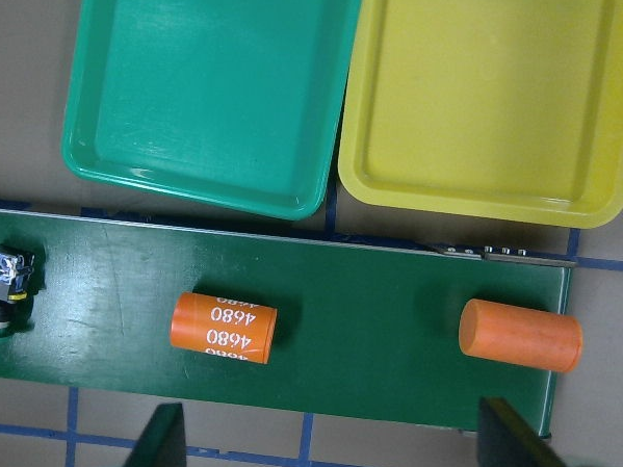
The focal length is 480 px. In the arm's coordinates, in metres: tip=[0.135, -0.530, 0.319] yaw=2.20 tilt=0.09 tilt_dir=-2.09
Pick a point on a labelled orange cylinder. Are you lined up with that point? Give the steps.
Labelled orange cylinder: at (496, 331)
Spot straight below the gripper: (318, 295)
Offset right in the picture ≈ 0.142 m
Offset up in the picture ≈ -0.028 m
Picture right, in the arm's axes = (cos(yaw), sin(yaw)) = (cos(2.20), sin(2.20)) = (-0.589, 0.808)
Picture up, in the arm's axes = (-sin(yaw), cos(yaw)) = (-0.808, -0.589)
Move = offset right × picture right + offset up × picture up = 0.142 × (-0.589, 0.808) + (-0.028) × (-0.808, -0.589) = (-0.061, 0.131) m
New position = tip + move = (0.135, -0.530) + (-0.061, 0.131) = (0.074, -0.399) m
Distance to move = √((-0.061)² + 0.131²) = 0.145 m
Lined up (within 0.02 m)? 0.145 ≥ 0.02, so no
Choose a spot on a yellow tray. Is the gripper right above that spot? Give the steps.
Yellow tray: at (485, 94)
Spot straight below the gripper: (318, 295)
Offset right in the picture ≈ 0.161 m
Offset up in the picture ≈ 0.179 m
Picture right, in the arm's axes = (cos(yaw), sin(yaw)) = (cos(2.20), sin(2.20)) = (-0.589, 0.808)
Picture up, in the arm's axes = (-sin(yaw), cos(yaw)) = (-0.808, -0.589)
Move = offset right × picture right + offset up × picture up = 0.161 × (-0.589, 0.808) + 0.179 × (-0.808, -0.589) = (-0.239, 0.025) m
New position = tip + move = (0.135, -0.530) + (-0.239, 0.025) = (-0.104, -0.505) m
Distance to move = √((-0.239)² + 0.025²) = 0.240 m
Lined up (within 0.02 m)? 0.240 ≥ 0.02, so no
